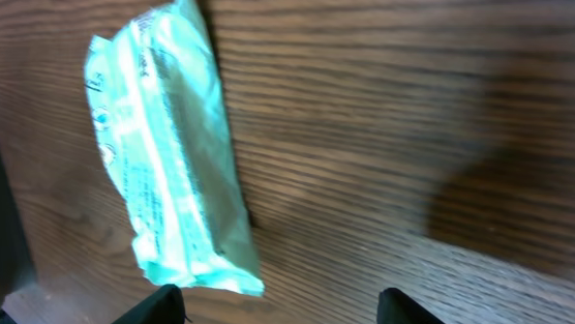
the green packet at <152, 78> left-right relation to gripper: left
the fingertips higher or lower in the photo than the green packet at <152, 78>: lower
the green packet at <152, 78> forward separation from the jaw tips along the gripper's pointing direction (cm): 6
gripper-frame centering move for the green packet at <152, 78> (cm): left 5, up 5
